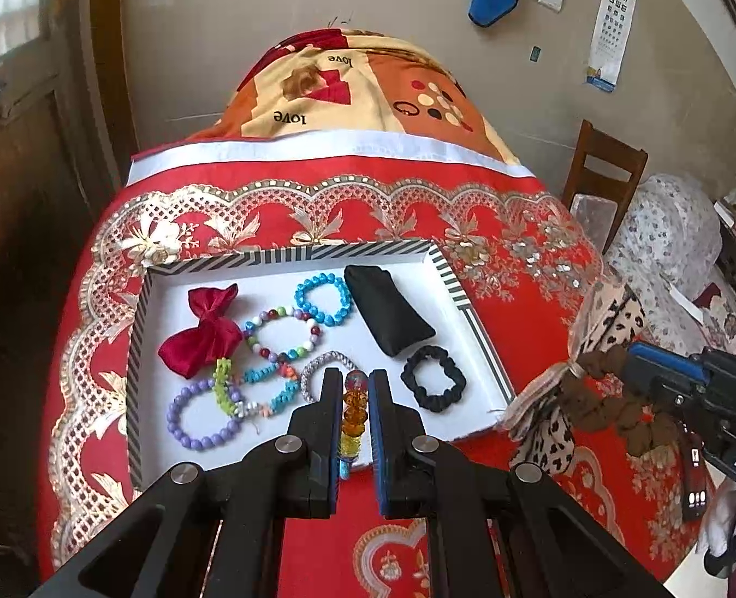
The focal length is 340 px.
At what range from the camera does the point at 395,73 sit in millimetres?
586

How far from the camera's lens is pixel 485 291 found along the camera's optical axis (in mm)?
410

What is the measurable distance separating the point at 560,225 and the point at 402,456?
60.1 centimetres

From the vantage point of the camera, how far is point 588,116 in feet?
2.754

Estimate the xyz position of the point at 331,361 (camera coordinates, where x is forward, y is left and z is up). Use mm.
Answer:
(309, 34, -58)

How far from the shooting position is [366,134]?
1.545ft

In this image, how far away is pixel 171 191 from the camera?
0.381m

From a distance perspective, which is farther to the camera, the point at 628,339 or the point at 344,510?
the point at 344,510

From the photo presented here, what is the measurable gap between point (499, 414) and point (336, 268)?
0.235m

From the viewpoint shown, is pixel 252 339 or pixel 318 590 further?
pixel 252 339

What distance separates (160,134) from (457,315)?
0.770 metres

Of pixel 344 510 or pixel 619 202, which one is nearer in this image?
pixel 344 510

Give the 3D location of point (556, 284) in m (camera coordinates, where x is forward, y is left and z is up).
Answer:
(0.449, -0.282, 0.022)

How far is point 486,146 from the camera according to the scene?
0.574 metres

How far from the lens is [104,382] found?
244 mm

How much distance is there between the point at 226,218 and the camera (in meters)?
0.387

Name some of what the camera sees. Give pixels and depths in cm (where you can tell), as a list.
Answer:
- black scrunchie [432,378]: 31.6 cm
- red bow [205,334]: 27.6 cm
- multicolour bead bracelet [282,334]
- blue bead bracelet [323,299]
- patterned quilt [357,91]: 50.6 cm
- wooden chair [603,178]: 88.8 cm

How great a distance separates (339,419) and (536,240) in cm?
52.6
